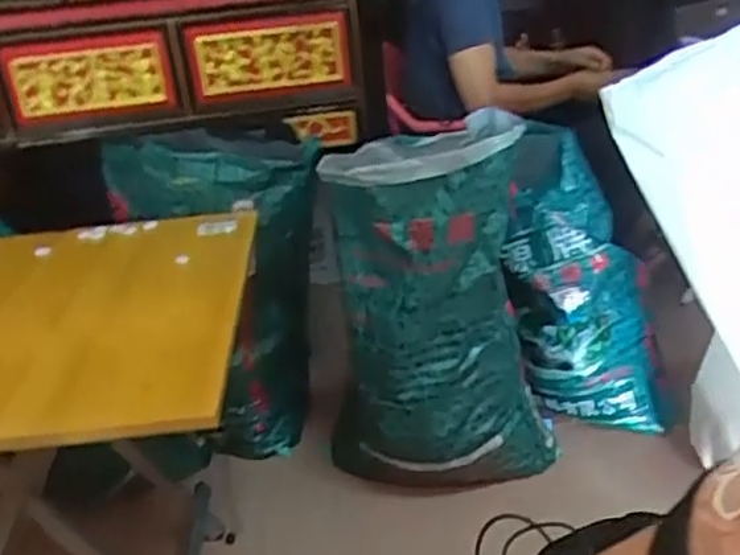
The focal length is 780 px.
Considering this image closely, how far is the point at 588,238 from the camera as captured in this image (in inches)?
50.64

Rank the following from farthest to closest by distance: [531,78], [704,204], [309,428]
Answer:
[531,78] → [309,428] → [704,204]

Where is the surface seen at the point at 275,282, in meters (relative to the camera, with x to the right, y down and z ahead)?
(-0.154, 0.008, 1.279)

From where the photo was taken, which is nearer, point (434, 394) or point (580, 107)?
point (434, 394)

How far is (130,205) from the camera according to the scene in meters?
1.306

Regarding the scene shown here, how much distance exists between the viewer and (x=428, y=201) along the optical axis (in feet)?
3.557

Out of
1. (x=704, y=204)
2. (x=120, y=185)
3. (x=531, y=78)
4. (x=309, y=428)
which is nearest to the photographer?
(x=704, y=204)

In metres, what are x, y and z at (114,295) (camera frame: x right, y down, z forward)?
(-0.387, 0.027, 1.189)

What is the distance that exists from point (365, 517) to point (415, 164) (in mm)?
589

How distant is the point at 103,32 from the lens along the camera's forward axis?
113.5 cm

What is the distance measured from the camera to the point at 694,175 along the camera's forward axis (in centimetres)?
108.1

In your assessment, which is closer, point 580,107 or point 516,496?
point 516,496

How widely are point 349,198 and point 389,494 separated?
1.705 feet

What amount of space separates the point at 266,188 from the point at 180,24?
268mm

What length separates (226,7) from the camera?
1110mm

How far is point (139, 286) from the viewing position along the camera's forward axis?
1.191 metres

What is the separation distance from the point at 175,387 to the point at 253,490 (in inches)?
8.62

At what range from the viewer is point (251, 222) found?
121.7 centimetres

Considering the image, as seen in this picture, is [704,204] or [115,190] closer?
[704,204]

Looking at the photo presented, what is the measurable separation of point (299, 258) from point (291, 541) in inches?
17.60

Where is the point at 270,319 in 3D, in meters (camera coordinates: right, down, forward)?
(-0.167, 0.070, 1.316)

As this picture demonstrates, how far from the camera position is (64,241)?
1130 mm

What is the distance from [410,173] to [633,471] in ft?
2.287
